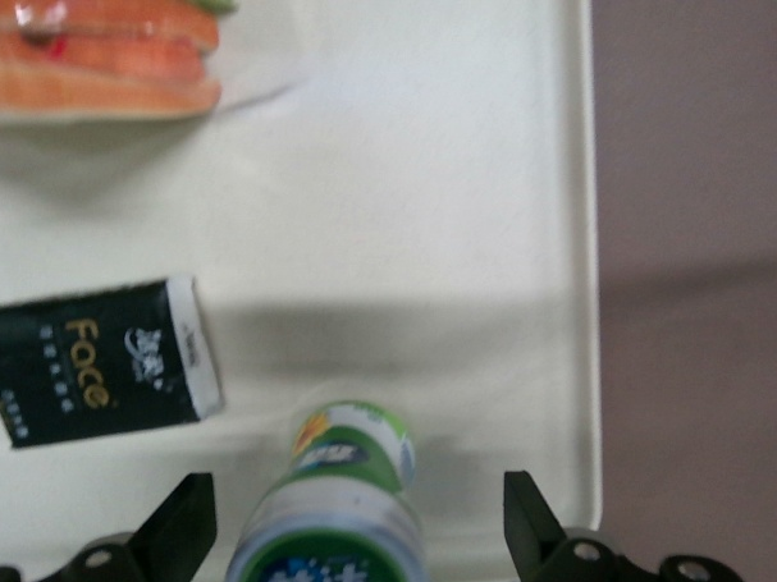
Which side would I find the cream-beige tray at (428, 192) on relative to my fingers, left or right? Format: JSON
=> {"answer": "right"}
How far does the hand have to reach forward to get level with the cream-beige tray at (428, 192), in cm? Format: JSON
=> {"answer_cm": 4.6}
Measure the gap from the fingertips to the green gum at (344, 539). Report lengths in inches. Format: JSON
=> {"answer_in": 1.4}
